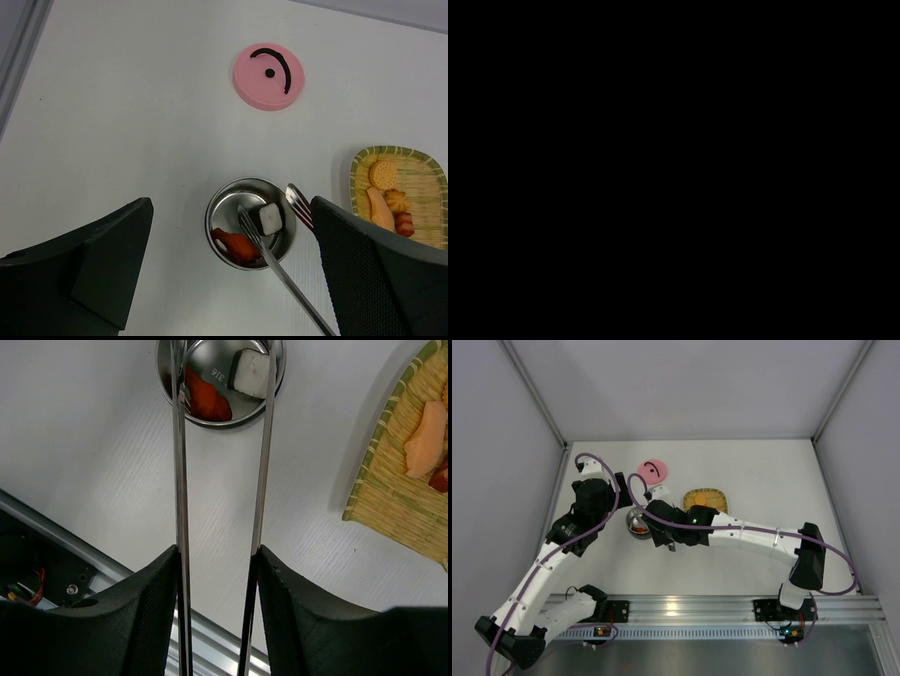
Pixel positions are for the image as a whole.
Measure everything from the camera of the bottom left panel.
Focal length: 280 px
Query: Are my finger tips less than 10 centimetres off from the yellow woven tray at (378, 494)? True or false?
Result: False
